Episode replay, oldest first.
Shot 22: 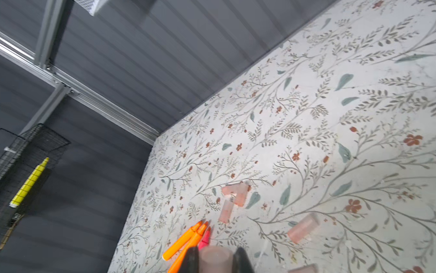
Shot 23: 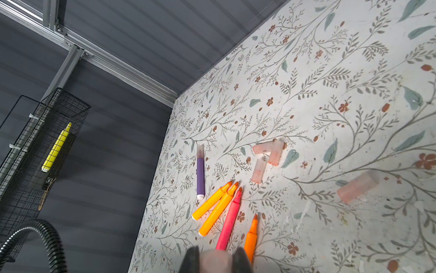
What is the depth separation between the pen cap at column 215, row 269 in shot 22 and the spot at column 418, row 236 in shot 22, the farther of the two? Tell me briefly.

Looks like 11.8 centimeters.

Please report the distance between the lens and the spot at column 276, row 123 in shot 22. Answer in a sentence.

The camera is 40.5 centimeters from the spot at column 276, row 123 in shot 22.

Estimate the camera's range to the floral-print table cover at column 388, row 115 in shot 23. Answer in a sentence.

I'd say 24.0 centimeters.

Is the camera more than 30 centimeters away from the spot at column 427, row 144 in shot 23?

No.

